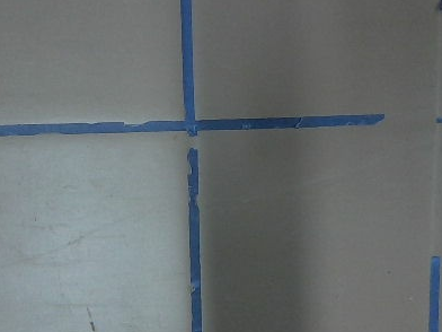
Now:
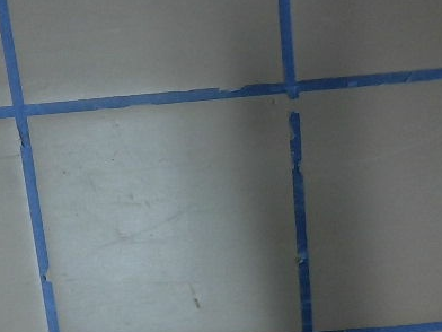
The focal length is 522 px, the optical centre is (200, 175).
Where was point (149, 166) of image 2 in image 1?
[54, 191]
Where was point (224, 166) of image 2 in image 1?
[125, 196]
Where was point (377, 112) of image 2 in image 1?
[268, 154]
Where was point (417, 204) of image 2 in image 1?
[304, 242]
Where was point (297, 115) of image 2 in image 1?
[195, 152]
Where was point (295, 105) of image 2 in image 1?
[194, 142]
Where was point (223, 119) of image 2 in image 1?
[126, 151]
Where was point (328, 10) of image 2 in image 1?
[226, 60]
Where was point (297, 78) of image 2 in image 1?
[196, 117]
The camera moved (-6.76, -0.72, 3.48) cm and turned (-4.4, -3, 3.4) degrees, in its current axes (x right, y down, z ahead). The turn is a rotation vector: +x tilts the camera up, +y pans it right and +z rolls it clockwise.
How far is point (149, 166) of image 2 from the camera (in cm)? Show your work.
Same point in image 1: (54, 191)
Lens distortion: small
Without the rotation = (54, 191) rotated by (4.4, 3, -3.4) degrees = (83, 159)
Parallax in x = 83 - 149 = -66 px
Pixels from centre = 83 - 200 = -117 px
Depth = (focal length * move right - pixels from centre * move ahead) / parallax = (522 * (-6.76) - (-117) * 3.48) / (-66) = (-3528.72 - (-407.16)) / (-66) = -3121.56 / (-66) = 47.3 cm
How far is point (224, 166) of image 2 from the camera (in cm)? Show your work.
Same point in image 1: (125, 196)
Lens distortion: small
Without the rotation = (125, 196) rotated by (4.4, 3, -3.4) degrees = (153, 159)
Parallax in x = 153 - 224 = -71 px
Pixels from centre = 153 - 200 = -47 px
Depth = (focal length * move right - pixels from centre * move ahead) / parallax = (522 * (-6.76) - (-47) * 3.48) / (-71) = (-3528.72 - (-163.56)) / (-71) = -3365.16 / (-71) = 47.4 cm
